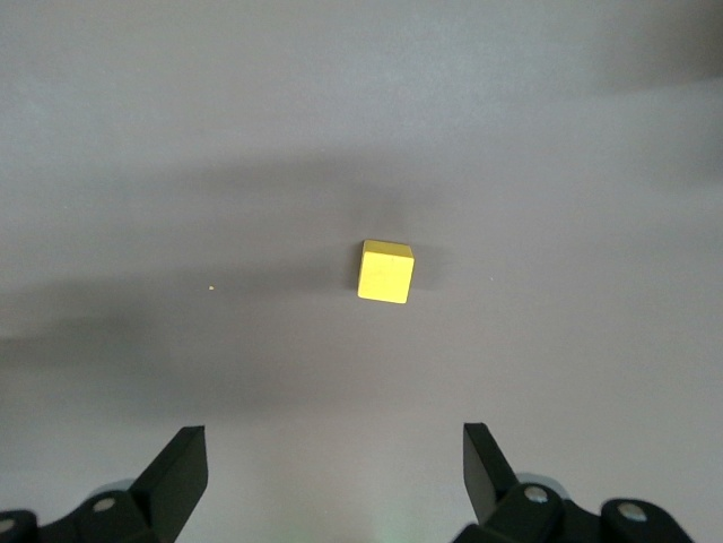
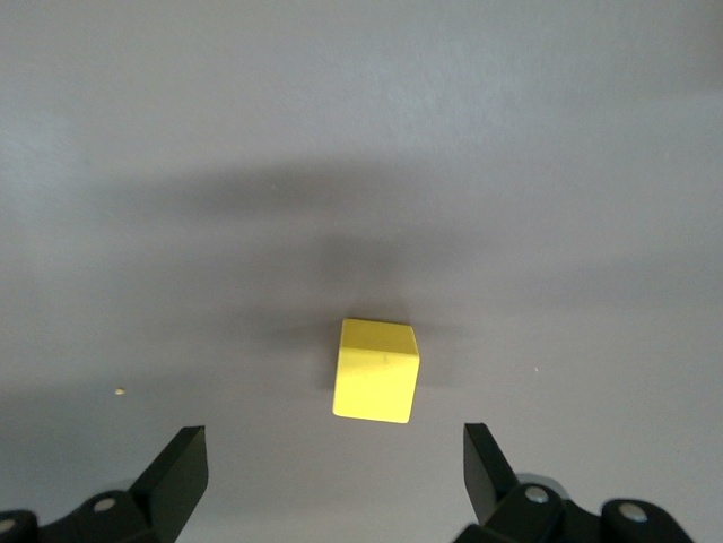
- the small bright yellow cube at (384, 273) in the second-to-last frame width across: 5 cm
